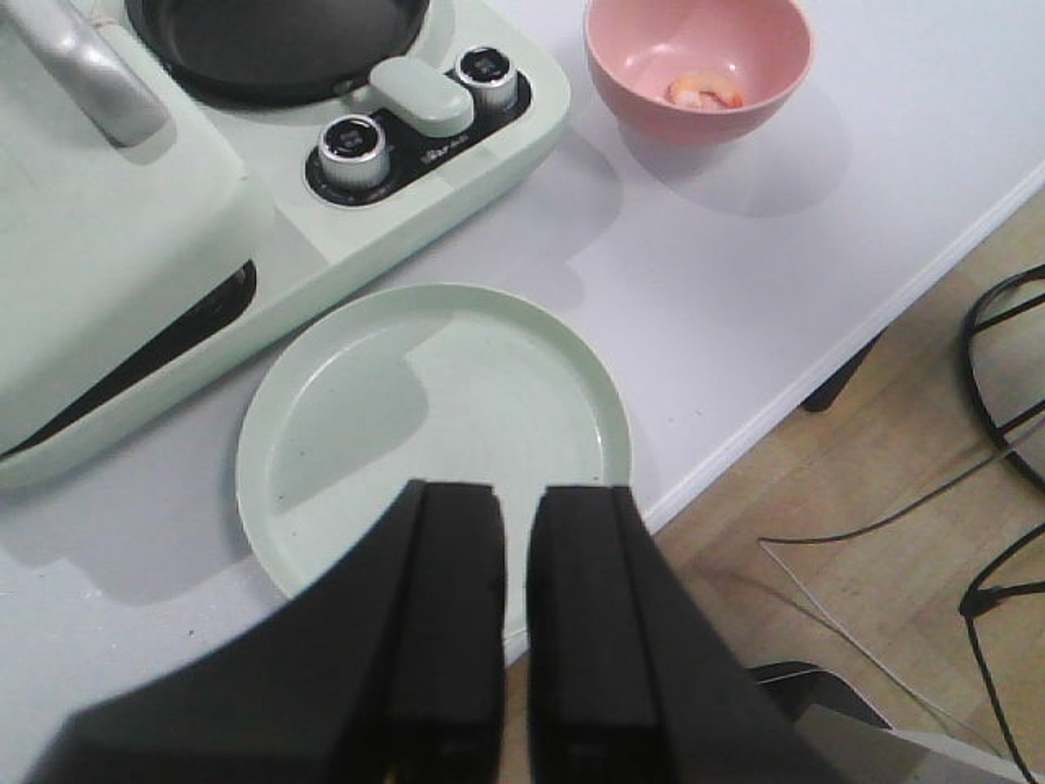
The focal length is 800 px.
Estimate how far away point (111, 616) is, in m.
0.354
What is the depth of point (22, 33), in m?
0.300
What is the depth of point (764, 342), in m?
0.437
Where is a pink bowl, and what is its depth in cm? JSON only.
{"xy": [644, 41], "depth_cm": 51.8}
